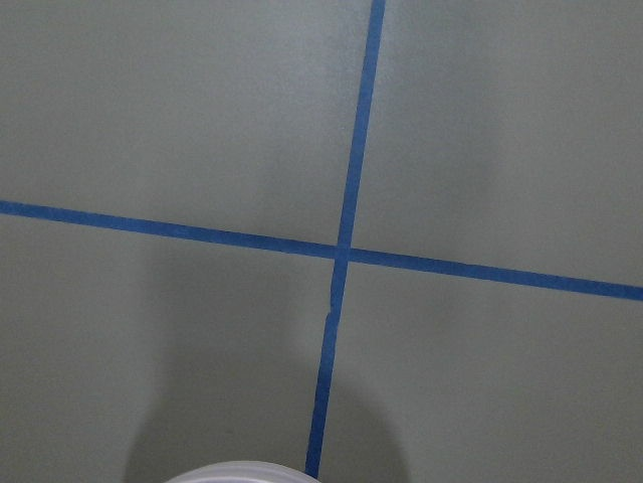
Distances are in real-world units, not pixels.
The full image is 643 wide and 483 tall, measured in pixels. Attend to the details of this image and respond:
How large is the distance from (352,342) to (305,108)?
0.18m

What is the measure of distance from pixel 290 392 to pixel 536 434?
0.579 ft

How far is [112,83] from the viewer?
352 millimetres

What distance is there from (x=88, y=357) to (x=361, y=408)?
0.20 m

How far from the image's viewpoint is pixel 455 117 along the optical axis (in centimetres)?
34.2

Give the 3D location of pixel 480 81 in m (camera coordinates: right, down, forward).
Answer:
(0.117, -0.117, 0.343)

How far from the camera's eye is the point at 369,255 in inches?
13.34

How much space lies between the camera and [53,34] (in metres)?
0.36

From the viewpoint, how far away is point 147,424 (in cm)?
33.6

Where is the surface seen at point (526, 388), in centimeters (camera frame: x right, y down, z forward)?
(14.5, 10.6, 33.1)

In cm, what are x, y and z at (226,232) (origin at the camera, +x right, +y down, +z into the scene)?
(-7.1, -0.5, 34.3)

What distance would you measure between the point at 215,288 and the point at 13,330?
15.4 centimetres

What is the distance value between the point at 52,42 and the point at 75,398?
0.27 meters

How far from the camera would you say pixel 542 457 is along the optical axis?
1.075ft

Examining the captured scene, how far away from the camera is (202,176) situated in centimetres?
34.6

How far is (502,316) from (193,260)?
0.23 metres

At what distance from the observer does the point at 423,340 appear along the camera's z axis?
0.33 meters

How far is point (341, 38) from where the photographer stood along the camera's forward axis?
1.144ft
